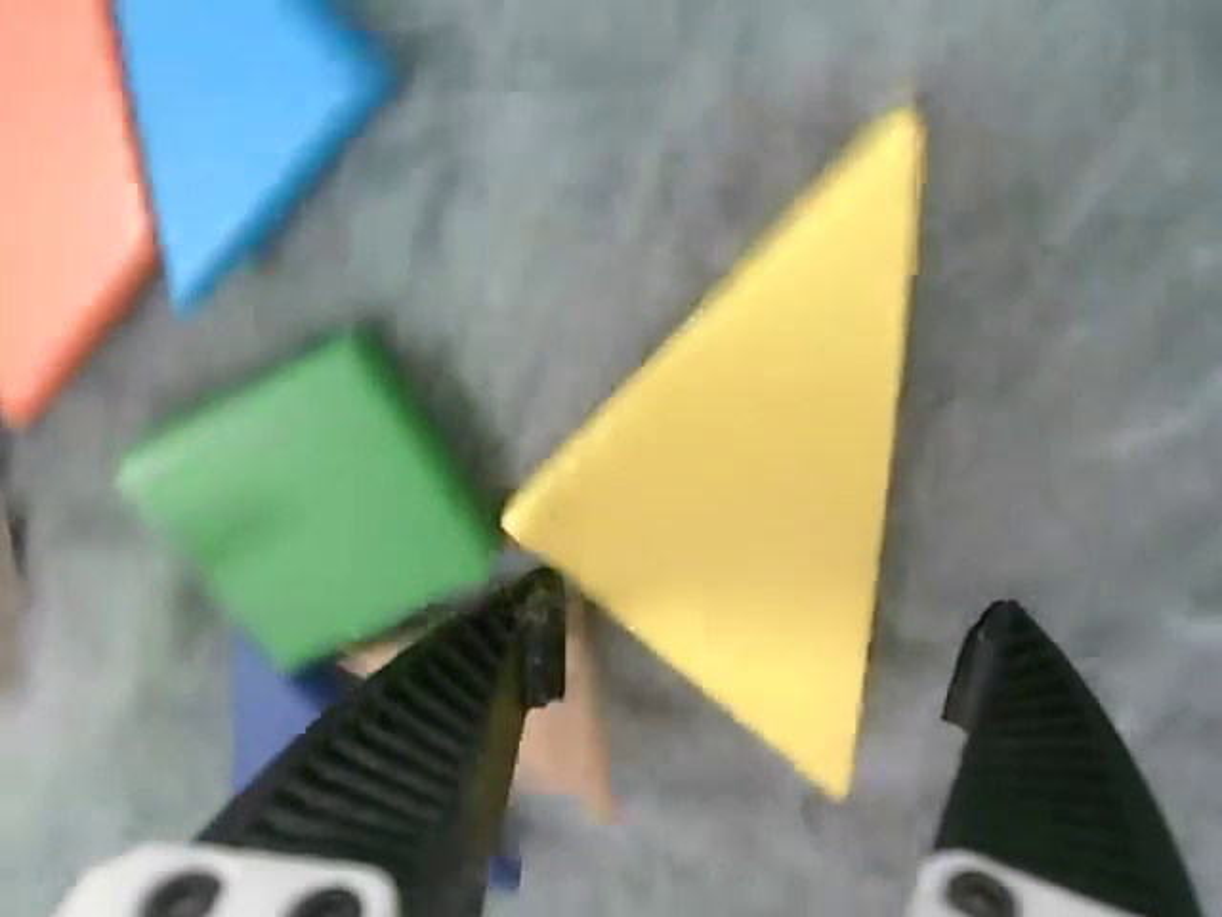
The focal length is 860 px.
Could you work out the distance between the green square at (x=306, y=497) and the yellow triangle at (x=764, y=459)?
5.8 cm
What depth would a depth sensor at the camera report for the yellow triangle?
10.5 cm
To pick up the green square, how wide is it across?
3.8 cm
